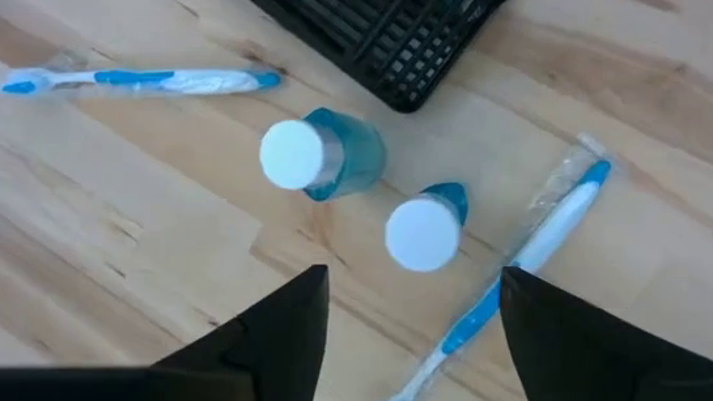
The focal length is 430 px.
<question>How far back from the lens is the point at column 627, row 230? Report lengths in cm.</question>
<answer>Around 18.9 cm.</answer>
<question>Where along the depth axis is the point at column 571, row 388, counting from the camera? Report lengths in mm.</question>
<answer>Around 71 mm.</answer>
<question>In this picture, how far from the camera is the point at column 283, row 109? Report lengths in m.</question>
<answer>Around 0.233 m.</answer>
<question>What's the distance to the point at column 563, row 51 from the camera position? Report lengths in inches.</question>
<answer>Around 7.5 in.</answer>
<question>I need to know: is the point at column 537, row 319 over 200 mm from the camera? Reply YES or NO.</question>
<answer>NO.</answer>
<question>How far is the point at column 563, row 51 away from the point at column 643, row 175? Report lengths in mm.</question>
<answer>Around 67 mm.</answer>
